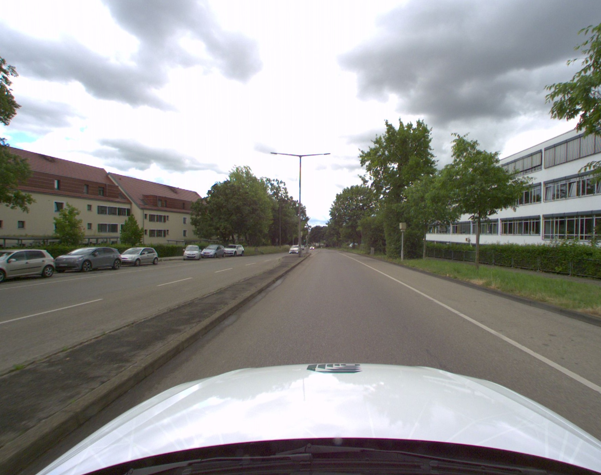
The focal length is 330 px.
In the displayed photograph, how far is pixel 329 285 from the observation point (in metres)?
11.8

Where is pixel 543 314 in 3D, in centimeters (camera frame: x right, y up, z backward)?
(514, -160, -641)

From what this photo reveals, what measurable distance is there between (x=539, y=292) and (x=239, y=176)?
57256mm

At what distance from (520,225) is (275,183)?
54.4 meters

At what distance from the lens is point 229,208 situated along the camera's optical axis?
47941 millimetres

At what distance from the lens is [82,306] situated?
898 centimetres

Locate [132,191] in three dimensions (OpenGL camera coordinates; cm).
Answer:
(-3015, 823, -6235)

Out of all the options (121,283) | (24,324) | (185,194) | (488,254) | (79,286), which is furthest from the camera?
(185,194)

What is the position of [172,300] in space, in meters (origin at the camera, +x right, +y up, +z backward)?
(-3.58, -1.76, -9.60)

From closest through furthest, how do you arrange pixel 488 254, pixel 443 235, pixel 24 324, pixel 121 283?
pixel 24 324 < pixel 121 283 < pixel 488 254 < pixel 443 235

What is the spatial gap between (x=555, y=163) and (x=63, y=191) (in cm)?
6229

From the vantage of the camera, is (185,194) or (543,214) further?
(185,194)

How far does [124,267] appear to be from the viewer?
2570cm

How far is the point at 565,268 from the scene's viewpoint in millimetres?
15285

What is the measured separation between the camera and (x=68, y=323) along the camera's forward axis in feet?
23.2

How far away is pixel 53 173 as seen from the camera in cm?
5066

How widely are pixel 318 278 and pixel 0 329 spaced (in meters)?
10.2

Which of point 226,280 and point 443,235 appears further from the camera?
point 443,235

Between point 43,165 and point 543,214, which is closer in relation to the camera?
point 543,214

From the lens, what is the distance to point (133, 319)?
719 centimetres

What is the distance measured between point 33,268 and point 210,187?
3328 centimetres

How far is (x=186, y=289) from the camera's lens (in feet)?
38.9

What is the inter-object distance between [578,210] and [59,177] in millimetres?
63179
